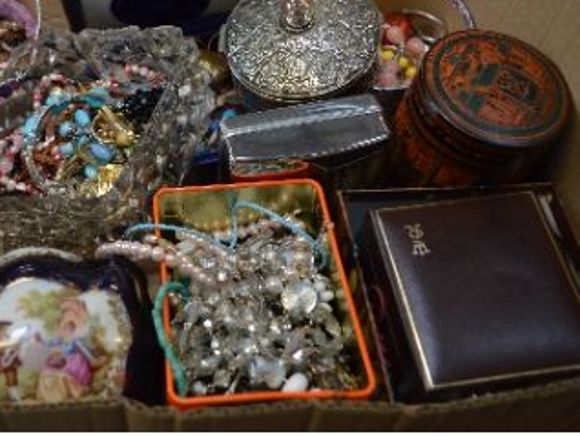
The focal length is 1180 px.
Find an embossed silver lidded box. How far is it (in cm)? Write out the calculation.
Pixel: (301, 39)
Opposite edges: (227, 57), (380, 20)
Size in pixels = √((380 - 227)² + (57 - 20)²) = 157 px
Actual size ≈ 10.5 cm
Depth = focal length · actual size / size in pixels = 1180 · 10.5 / 157 = 78.9 cm
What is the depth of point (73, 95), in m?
0.817
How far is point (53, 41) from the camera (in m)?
0.824
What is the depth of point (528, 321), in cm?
67.0
